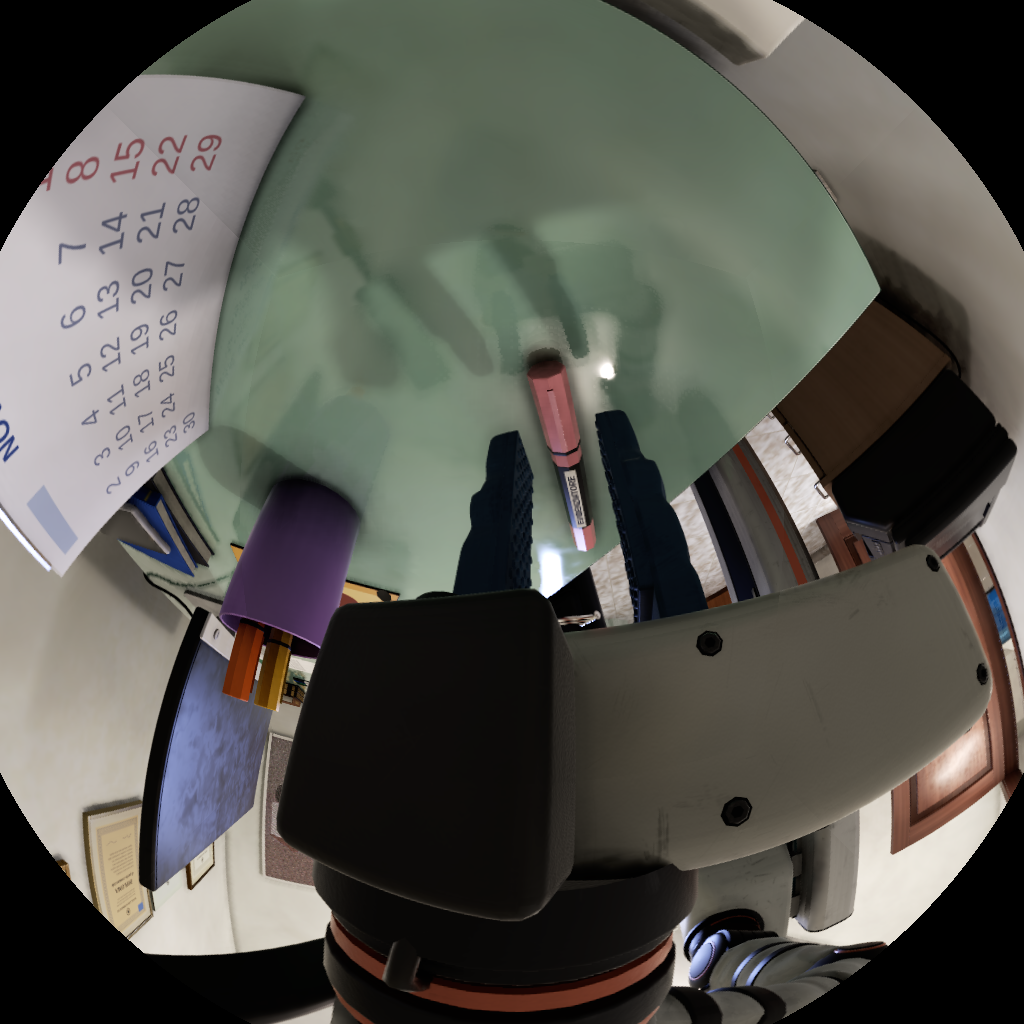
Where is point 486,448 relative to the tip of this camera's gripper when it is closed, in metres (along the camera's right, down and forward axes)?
(-0.020, -0.011, 0.053)

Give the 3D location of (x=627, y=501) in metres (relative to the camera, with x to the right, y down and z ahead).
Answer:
(0.029, -0.003, 0.085)

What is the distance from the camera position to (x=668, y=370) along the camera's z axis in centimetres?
14.6

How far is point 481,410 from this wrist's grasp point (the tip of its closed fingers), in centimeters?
4.8

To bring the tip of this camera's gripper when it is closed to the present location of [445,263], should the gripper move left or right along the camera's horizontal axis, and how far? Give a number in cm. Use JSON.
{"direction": "left", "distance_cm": 3.2}

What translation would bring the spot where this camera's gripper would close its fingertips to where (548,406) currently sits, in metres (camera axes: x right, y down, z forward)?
(0.010, -0.023, 0.013)

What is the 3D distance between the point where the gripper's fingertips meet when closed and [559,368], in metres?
0.040

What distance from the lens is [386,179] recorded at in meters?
0.079

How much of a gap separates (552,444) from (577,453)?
0.015m

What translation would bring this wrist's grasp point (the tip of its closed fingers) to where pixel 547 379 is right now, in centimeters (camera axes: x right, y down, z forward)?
(0.9, -3.1, 0.1)

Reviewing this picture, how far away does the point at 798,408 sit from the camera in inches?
21.64

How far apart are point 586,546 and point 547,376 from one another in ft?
0.439

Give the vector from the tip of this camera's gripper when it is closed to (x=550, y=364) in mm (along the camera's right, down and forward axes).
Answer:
(11, -41, 7)

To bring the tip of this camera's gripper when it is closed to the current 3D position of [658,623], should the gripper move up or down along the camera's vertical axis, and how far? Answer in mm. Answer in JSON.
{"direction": "down", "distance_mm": 42}

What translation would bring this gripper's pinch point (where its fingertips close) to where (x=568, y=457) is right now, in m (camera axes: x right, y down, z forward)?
(0.022, -0.004, 0.037)

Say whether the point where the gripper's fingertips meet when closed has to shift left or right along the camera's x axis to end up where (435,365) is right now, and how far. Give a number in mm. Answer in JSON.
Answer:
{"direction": "left", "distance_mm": 41}

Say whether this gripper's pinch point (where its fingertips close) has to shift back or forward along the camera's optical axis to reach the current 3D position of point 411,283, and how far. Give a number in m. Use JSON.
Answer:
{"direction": "back", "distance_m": 0.020}

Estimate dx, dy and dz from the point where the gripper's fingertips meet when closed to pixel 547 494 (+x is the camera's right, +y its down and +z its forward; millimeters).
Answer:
(16, 13, 83)

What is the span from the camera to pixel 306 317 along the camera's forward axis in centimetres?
12.0
